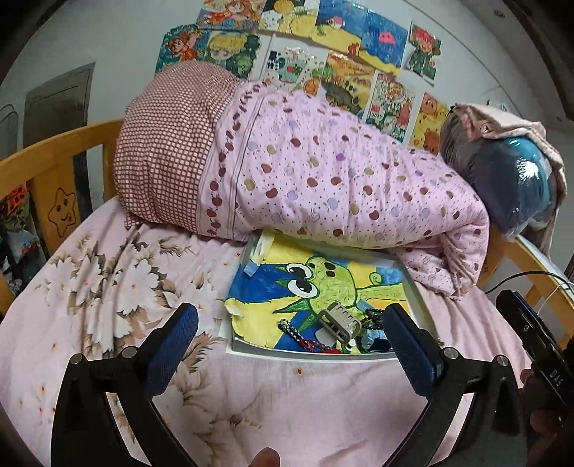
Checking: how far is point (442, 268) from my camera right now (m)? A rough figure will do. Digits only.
0.44
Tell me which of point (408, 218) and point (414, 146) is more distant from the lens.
point (414, 146)
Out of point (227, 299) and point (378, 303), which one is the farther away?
point (378, 303)
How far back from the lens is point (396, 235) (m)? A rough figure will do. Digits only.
0.38
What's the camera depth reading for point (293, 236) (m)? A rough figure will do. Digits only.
0.41
